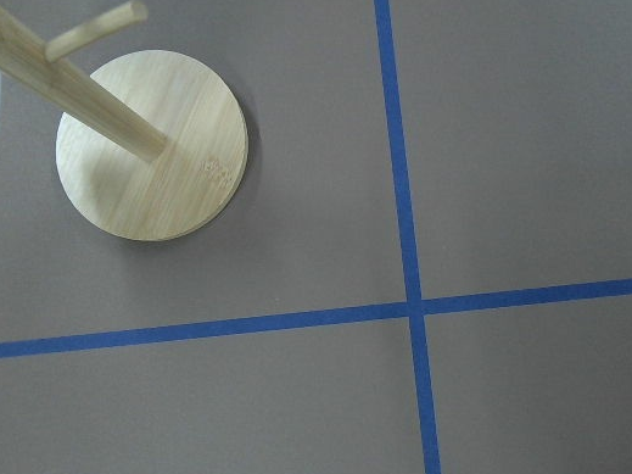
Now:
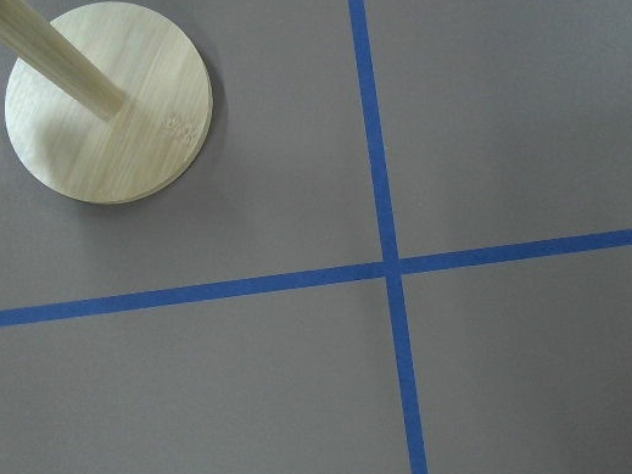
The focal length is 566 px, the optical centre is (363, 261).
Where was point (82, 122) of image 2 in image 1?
[126, 164]
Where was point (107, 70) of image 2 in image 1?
[150, 115]
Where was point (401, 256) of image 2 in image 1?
[424, 297]
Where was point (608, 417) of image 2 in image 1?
[623, 460]
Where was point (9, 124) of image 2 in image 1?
[59, 164]
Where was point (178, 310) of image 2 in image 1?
[212, 342]
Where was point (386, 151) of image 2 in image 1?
[412, 195]
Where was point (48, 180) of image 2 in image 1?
[94, 219]
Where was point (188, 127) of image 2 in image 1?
[224, 170]
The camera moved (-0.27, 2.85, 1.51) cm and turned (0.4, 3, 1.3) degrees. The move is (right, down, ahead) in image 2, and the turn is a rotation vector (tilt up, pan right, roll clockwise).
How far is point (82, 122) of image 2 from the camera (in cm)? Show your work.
Same point in image 1: (126, 164)
Lens distortion: small
With the camera's turn undone = (126, 164) rotated by (-0.4, -3, -1.3) degrees = (88, 172)
Parallax in y = 172 - 122 = 50 px
Pixels from centre = 172 - 261 = -89 px
Depth = (focal length · move down - pixels from centre · move ahead) / parallax = (566 · 2.85 - (-89) · 1.51) / 50 = (1613.1 - (-134.39)) / 50 = 1747.49 / 50 = 34.9 cm
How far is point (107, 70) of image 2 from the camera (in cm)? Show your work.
Same point in image 1: (150, 115)
Lens distortion: small
With the camera's turn undone = (150, 115) rotated by (-0.4, -3, -1.3) degrees = (113, 121)
Parallax in y = 121 - 70 = 51 px
Pixels from centre = 121 - 261 = -140 px
Depth = (focal length · move down - pixels from centre · move ahead) / parallax = (566 · 2.85 - (-140) · 1.51) / 51 = (1613.1 - (-211.4)) / 51 = 1824.5 / 51 = 35.8 cm
